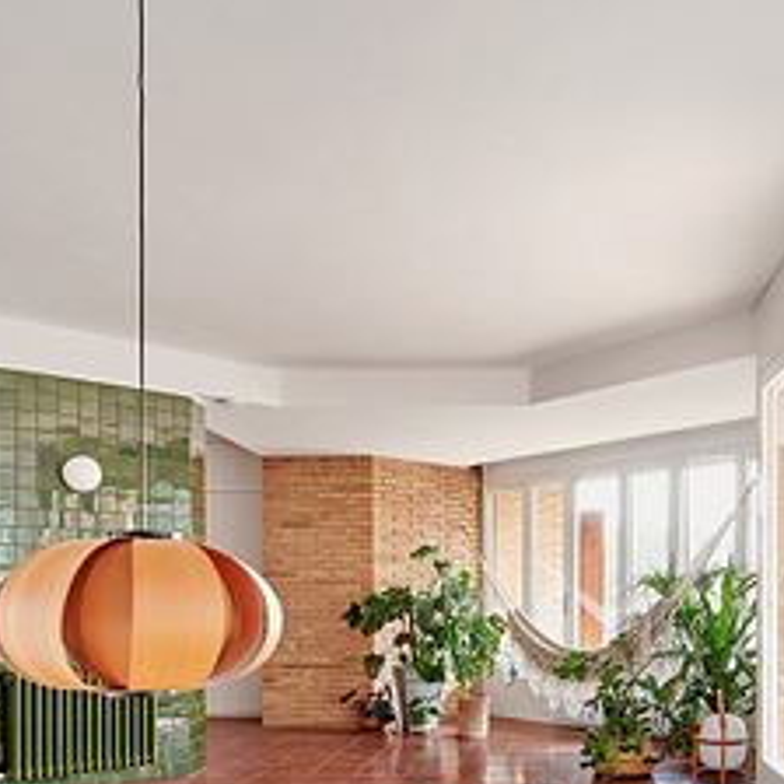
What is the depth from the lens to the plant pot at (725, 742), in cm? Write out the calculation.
Edges: (721, 713), (721, 771)
Actual size parallel to the image plane ≈ 29.3 cm
Size in the image = 771 − 713 = 58 px
Focal length ≈ 990 px
Depth = focal length × actual size ÷ size in the image = 990 × 29.3 ÷ 58 = 500.1 cm
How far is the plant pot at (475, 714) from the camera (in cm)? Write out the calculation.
Edges: (473, 690), (473, 739)
Actual size parallel to the image plane ≈ 33.9 cm
Size in the image = 739 − 690 = 49 px
Depth = focal length × actual size ÷ size in the image = 990 × 33.9 ÷ 49 = 684.9 cm
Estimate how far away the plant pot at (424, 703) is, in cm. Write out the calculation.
Edges: (418, 676), (418, 733)
Actual size parallel to the image plane ≈ 39.3 cm
Size in the image = 733 − 676 = 57 px
Depth = focal length × actual size ÷ size in the image = 990 × 39.3 ÷ 57 = 682.6 cm
